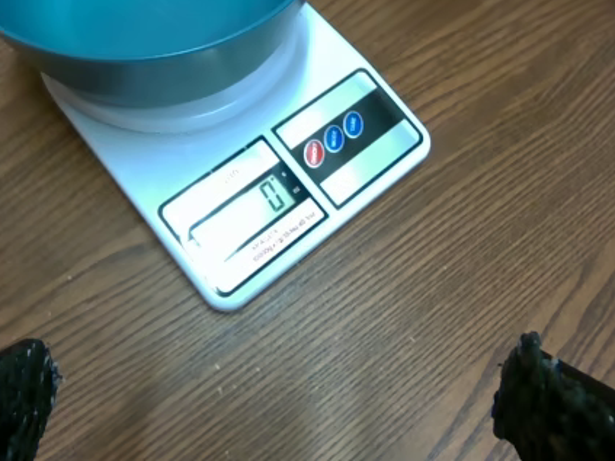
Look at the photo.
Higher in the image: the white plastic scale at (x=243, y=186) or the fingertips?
The white plastic scale at (x=243, y=186)
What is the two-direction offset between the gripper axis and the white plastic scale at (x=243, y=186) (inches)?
Left: 0.8 inches, then down: 1.1 inches
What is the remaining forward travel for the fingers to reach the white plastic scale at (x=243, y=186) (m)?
0.148 metres
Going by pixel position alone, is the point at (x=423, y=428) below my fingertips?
Yes
